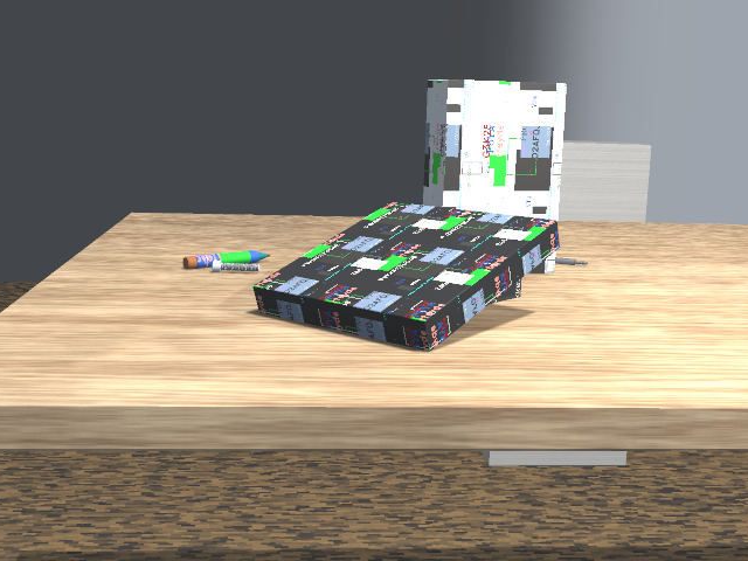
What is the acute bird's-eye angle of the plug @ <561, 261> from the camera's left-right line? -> About 23°
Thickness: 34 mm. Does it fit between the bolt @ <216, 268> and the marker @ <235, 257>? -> No
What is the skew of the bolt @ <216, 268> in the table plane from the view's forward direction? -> About 87°
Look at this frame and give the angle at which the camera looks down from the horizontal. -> About 10°
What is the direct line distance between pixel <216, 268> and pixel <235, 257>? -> About 51 mm
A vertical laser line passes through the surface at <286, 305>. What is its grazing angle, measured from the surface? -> About 18°
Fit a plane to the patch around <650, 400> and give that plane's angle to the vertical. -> About 88°
